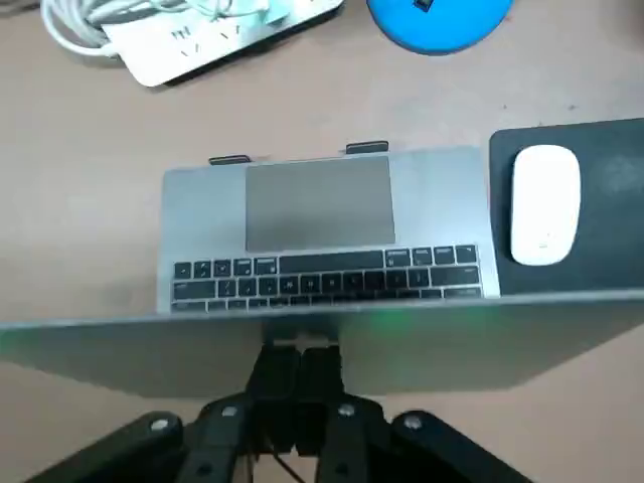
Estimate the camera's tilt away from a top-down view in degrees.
10

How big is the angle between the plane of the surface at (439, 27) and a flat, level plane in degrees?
8

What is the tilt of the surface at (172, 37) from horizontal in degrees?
34

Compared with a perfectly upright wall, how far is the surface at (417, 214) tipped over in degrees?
73

